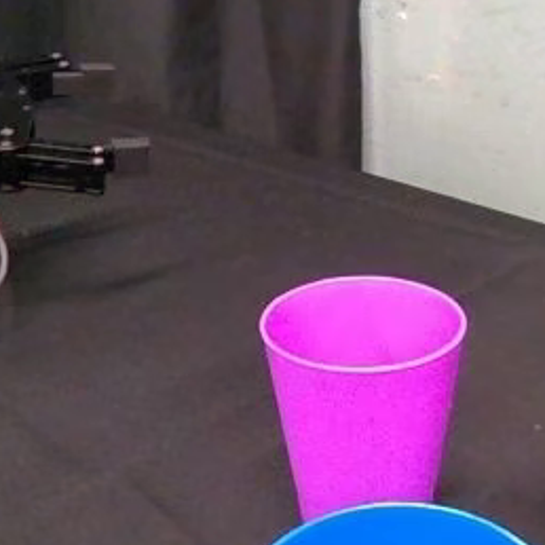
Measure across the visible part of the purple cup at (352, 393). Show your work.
Physical size ≈ 5.5 cm
Endpoints: (278, 405), (455, 378)
Size in pixels = sqrt((455 - 278)^2 + (405 - 378)^2) = 179 px
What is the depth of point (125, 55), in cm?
88.9
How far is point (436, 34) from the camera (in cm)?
90.8
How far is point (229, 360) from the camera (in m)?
0.405
